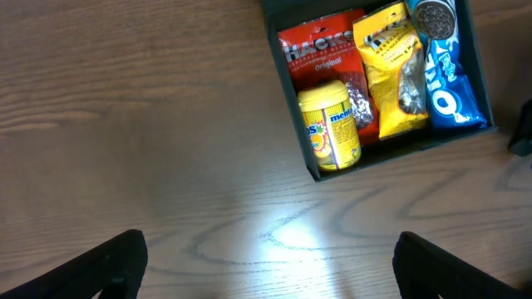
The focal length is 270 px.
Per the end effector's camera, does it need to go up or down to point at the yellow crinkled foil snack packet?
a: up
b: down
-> a
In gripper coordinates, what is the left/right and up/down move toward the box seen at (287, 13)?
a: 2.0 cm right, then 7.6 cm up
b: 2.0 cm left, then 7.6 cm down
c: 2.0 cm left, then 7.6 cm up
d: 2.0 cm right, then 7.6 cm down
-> a
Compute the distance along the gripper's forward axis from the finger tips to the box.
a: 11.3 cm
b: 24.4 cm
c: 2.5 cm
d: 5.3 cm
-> b
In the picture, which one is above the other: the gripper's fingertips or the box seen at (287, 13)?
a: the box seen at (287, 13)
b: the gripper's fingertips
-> a
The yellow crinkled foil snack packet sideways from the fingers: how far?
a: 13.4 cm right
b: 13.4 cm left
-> a
